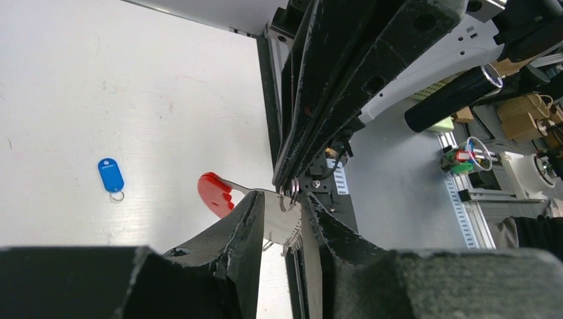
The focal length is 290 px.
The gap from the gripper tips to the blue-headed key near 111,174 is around 31.4 centimeters.
